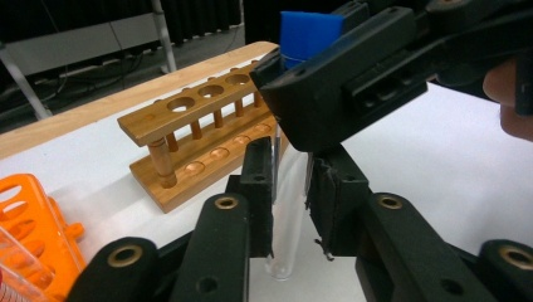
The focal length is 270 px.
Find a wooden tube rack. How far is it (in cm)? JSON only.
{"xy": [189, 161], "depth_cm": 27.2}
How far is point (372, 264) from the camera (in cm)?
7.1
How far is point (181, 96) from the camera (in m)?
0.228
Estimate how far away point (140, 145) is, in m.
0.191
